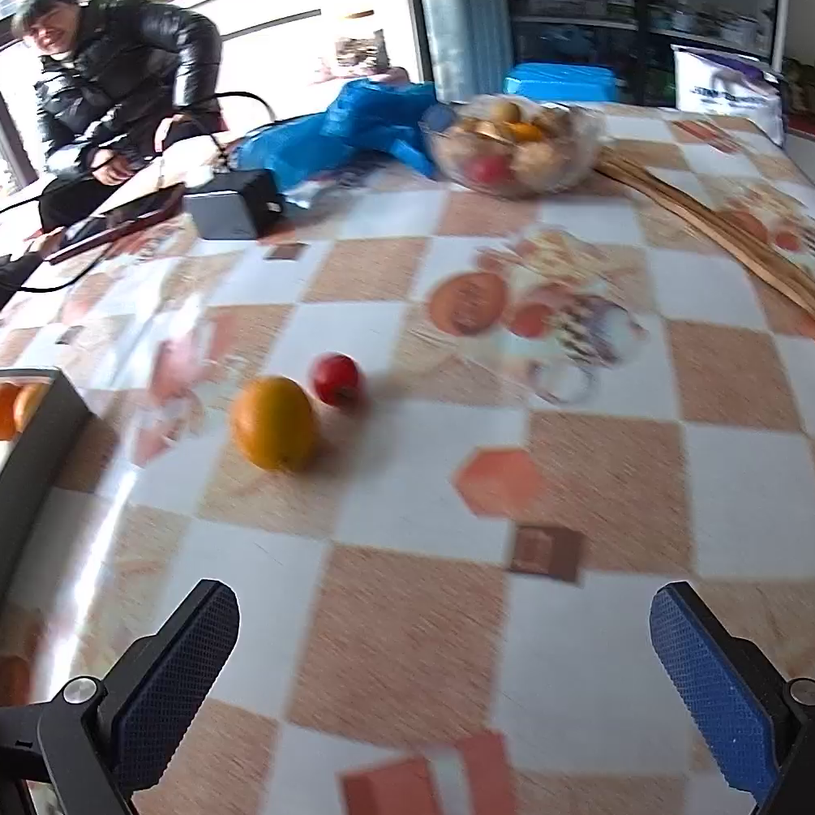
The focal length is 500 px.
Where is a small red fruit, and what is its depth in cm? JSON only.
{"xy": [335, 378], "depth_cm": 19.8}
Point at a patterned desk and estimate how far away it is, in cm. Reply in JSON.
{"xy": [601, 455], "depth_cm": 18.2}
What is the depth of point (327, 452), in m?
0.197
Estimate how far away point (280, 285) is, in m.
0.273
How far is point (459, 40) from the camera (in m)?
1.069
